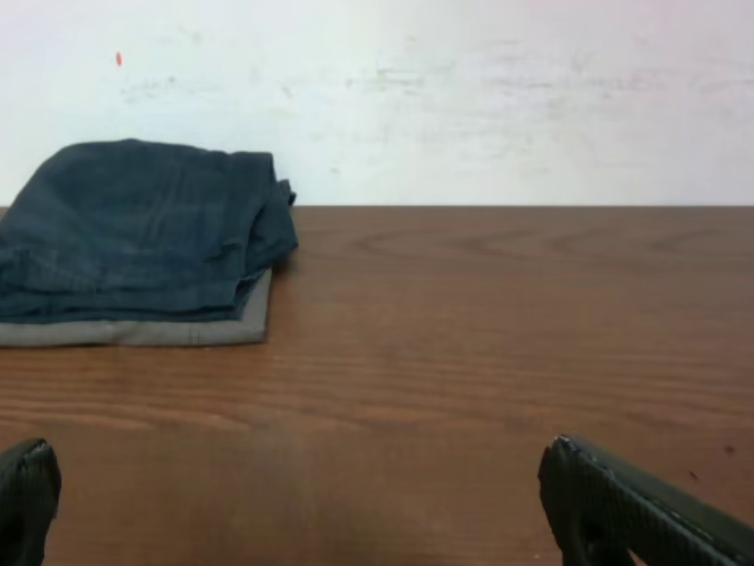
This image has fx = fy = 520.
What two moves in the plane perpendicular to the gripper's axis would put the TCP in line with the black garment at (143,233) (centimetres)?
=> left by 14 cm; down by 9 cm
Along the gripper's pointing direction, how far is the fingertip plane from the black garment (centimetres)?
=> 35 cm
